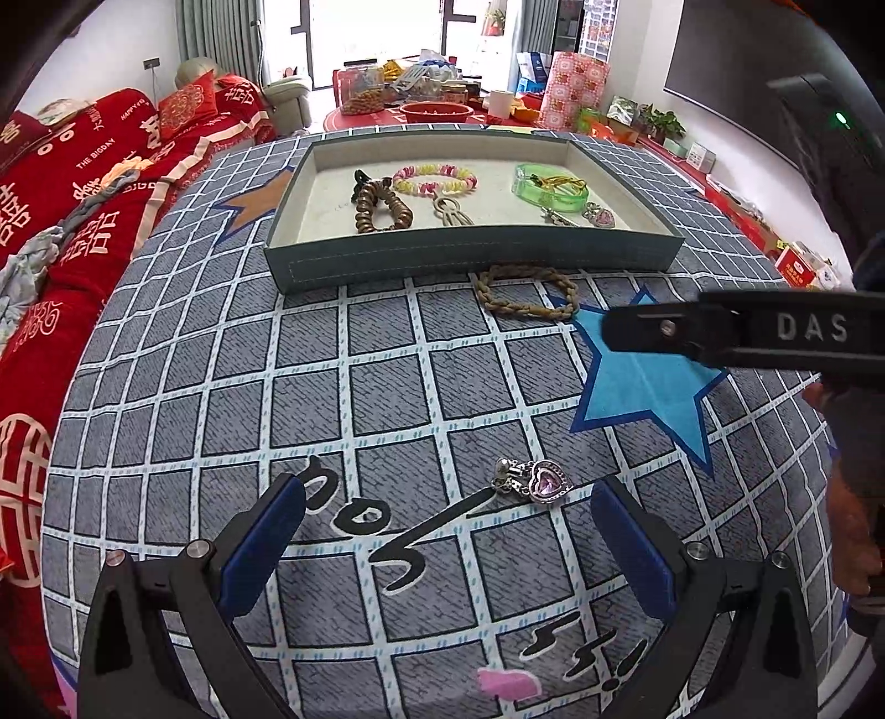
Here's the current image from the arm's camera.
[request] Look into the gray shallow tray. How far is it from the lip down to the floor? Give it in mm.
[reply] 30 millimetres
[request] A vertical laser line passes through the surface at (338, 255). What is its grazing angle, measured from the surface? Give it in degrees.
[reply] 2 deg
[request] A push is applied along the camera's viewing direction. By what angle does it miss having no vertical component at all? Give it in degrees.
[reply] 54 deg
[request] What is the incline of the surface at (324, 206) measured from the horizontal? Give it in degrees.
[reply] 3 deg
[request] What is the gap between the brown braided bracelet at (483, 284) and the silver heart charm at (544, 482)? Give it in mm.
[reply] 81 millimetres
